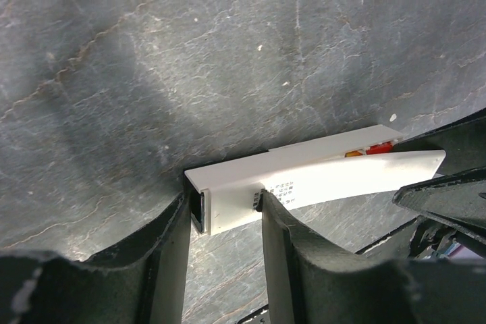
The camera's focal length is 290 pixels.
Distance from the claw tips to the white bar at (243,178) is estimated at 18 mm.
